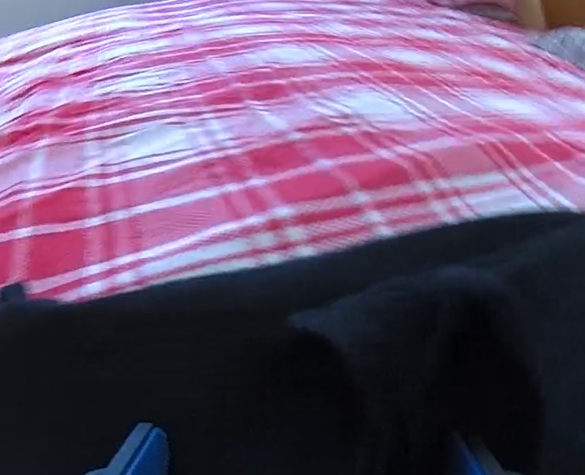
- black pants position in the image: (246, 398)
